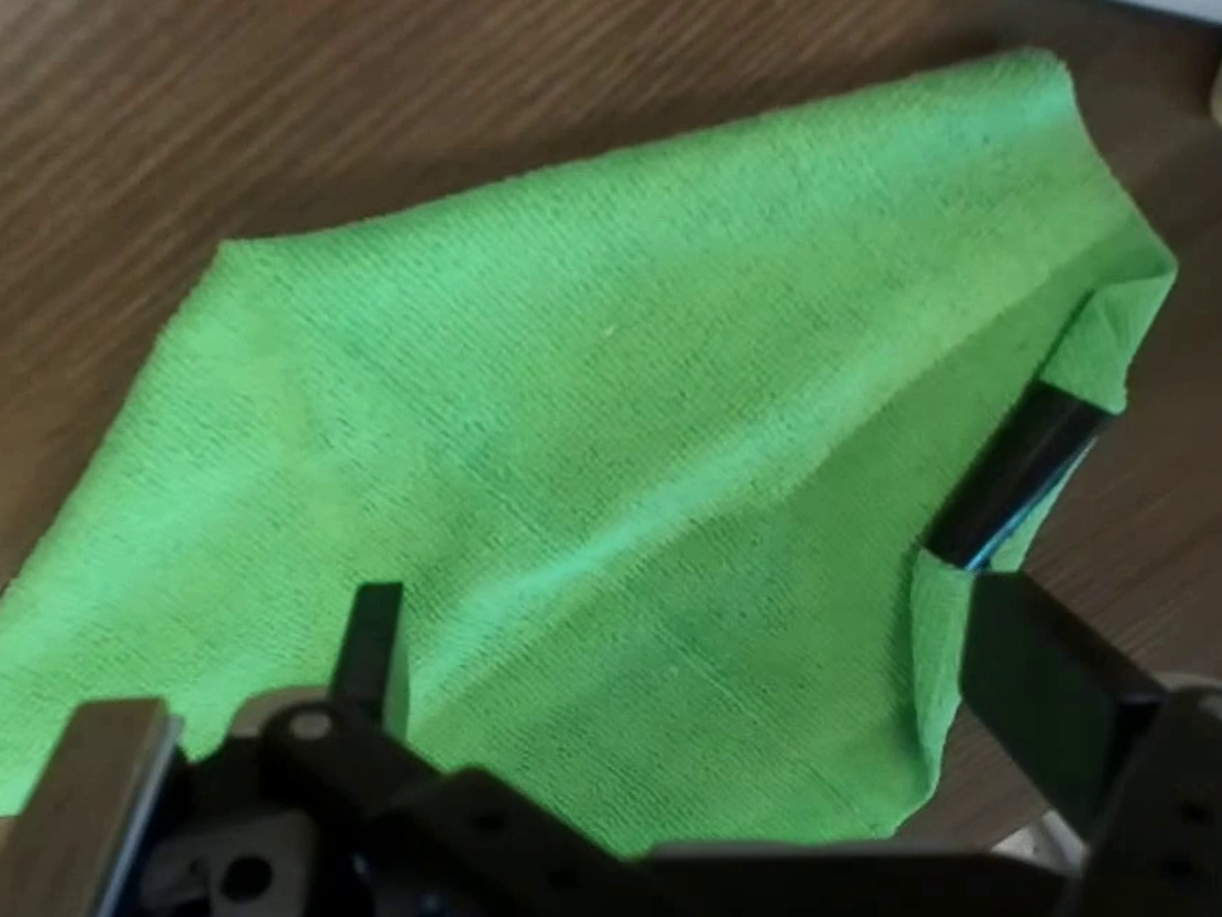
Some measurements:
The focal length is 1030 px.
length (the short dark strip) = 2.0 inches
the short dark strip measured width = 0.8 inches
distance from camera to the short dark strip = 10.4 inches
